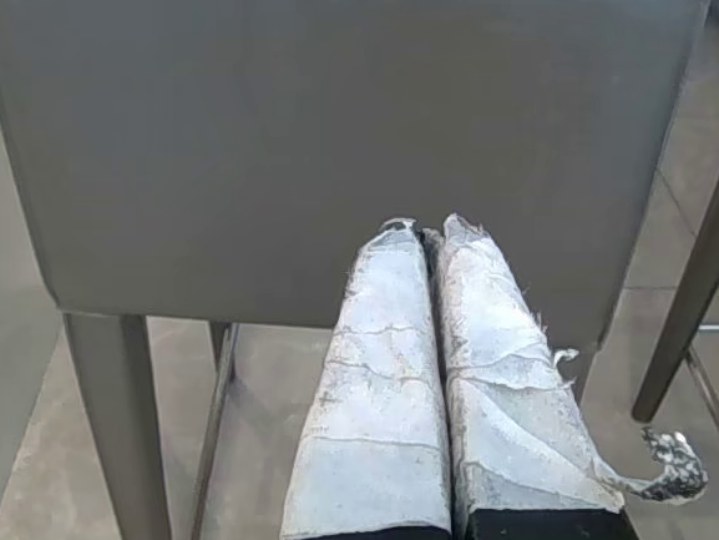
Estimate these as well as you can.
sensor-to-pixel (560,192) distance = 0.438 meters
distance between pixel (202,490) and pixel (560,192) = 0.743 meters
range to pixel (175,309) = 0.524 meters
pixel (202,490) camera range = 1.029 meters
